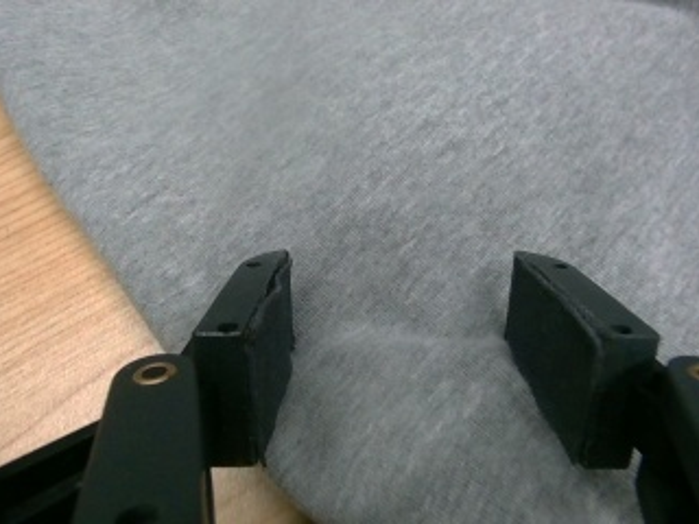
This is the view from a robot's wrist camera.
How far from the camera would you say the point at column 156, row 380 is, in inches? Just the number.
2.5

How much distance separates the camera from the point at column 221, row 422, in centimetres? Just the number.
6.9

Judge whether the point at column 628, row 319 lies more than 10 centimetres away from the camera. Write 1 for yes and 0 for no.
0

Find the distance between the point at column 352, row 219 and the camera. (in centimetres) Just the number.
10.2

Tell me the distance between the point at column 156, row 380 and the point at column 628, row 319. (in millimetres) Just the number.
67

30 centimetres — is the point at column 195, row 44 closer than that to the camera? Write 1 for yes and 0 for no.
1

